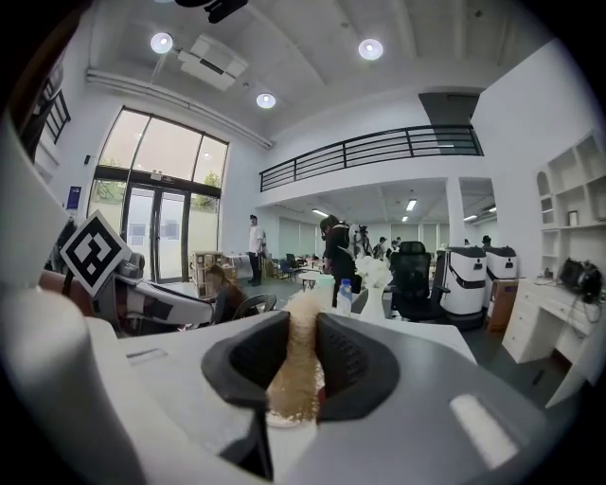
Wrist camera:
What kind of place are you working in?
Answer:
A large indoor office or workshop
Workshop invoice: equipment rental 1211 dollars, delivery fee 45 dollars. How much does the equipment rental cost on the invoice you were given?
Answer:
1211 dollars
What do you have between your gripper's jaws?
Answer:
I have a tan, rough-textured object between my black jaws.
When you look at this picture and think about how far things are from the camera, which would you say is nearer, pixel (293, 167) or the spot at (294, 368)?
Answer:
the spot at (294, 368)
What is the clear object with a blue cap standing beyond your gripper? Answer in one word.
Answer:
Bottle
